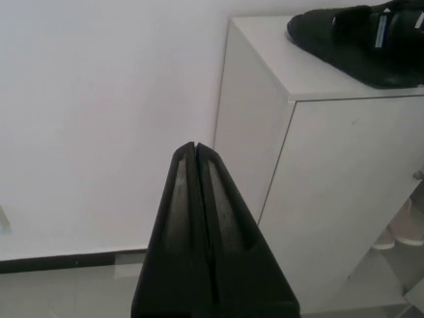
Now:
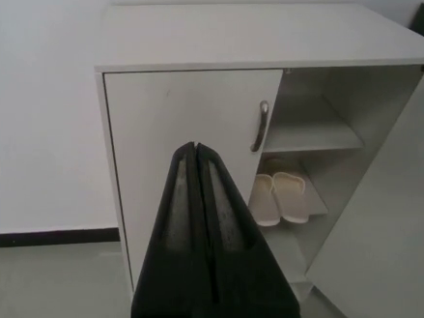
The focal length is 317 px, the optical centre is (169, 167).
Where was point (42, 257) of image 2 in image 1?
[110, 278]
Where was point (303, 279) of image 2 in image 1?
[402, 301]
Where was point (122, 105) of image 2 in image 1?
[304, 136]
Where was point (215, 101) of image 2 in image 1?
[401, 128]
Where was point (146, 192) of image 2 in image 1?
[288, 224]
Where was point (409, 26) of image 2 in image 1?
out of view
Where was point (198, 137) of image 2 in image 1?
[366, 166]
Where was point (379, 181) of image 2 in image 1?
out of view
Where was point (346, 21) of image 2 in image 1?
out of view
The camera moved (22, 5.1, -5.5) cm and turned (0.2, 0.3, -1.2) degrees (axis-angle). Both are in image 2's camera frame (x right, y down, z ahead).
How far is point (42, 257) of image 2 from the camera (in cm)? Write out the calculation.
Same point in image 1: (110, 278)
Lens distortion: small
With the camera's turn undone = (110, 278) rotated by (-0.2, -0.3, 1.2) degrees = (106, 278)
Parallax in x = 106 - 42 = 64 px
Pixels from centre = 106 - 169 = -63 px
Depth = (focal length · move right - pixels from centre · move ahead) / parallax = (317 · 22 - (-63) · (-5.5)) / 64 = (6974 - 346.5) / 64 = 6627.5 / 64 = 103.6 cm
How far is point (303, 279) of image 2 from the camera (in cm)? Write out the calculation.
Same point in image 1: (402, 301)
Lens distortion: too large to triangulate
Estimated depth ≈ 86.0 cm
